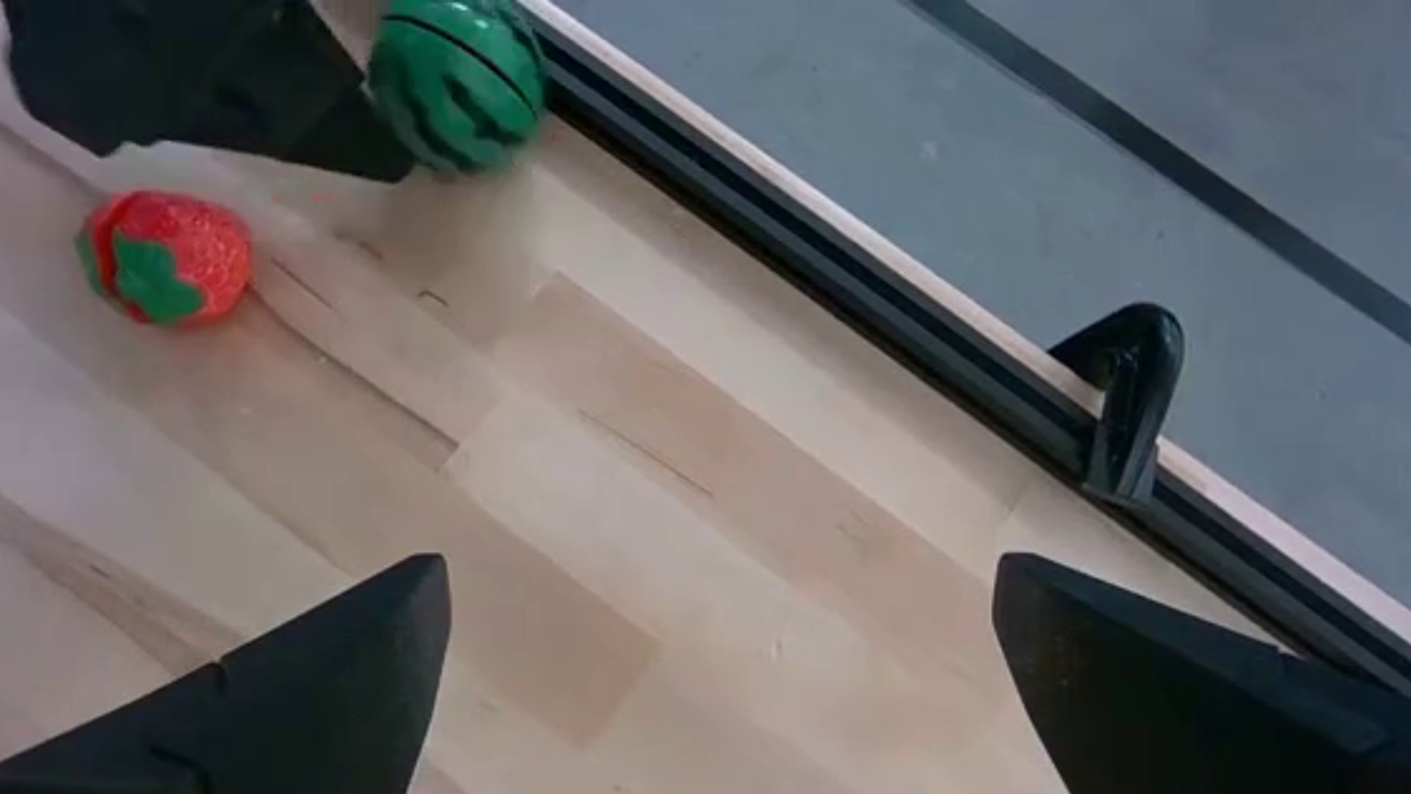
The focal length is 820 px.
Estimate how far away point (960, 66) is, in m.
1.474
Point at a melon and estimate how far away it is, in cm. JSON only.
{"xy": [455, 81], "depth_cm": 26.4}
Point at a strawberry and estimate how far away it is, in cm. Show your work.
Pixel: (166, 260)
Edges: (165, 192), (165, 325)
Apparent span = 325 - 192 = 133 px
Physical span ≈ 4.2 cm
Depth = focal length · physical span / apparent span = 820 · 4.2 / 133 = 25.9 cm
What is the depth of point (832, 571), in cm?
29.3
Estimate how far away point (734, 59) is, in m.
1.401
